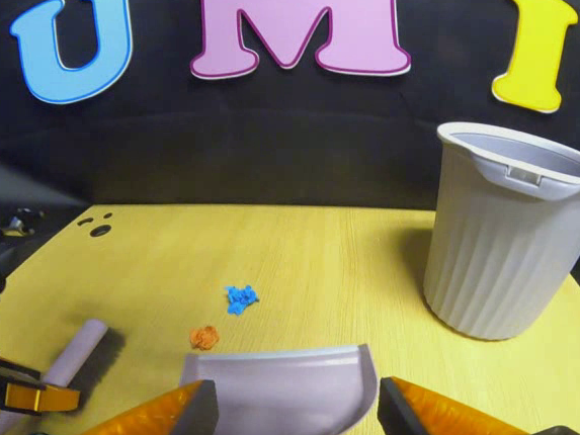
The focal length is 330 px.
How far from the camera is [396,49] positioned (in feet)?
1.52

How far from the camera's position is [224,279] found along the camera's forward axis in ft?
1.56

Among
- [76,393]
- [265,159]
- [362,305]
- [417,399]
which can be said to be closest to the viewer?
[417,399]

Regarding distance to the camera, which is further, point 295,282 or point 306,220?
point 306,220

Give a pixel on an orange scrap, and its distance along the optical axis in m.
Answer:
[202, 338], 0.346 m

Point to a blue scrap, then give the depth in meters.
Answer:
(242, 297), 0.415 meters

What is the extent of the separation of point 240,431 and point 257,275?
27.4 cm

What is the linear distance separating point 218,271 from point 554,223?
456 mm

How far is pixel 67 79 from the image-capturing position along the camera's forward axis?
493 millimetres

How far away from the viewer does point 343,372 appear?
30.0cm

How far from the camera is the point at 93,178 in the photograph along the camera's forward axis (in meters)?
0.68

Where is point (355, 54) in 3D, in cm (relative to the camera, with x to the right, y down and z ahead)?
(10.9, -31.7, 47.8)

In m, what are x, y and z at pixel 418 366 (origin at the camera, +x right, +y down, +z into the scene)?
(0.144, 0.186, 0.304)

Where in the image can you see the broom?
[66, 365]

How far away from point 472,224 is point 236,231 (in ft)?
1.41

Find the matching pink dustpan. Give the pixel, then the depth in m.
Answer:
(279, 395), 0.280 m

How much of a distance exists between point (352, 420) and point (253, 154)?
0.53 metres

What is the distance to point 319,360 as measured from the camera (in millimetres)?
317

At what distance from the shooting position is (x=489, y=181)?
25.4cm

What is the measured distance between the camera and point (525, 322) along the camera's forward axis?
0.30 m

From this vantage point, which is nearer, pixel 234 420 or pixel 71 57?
pixel 234 420

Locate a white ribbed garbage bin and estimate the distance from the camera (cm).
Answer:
(505, 227), 25.6 cm
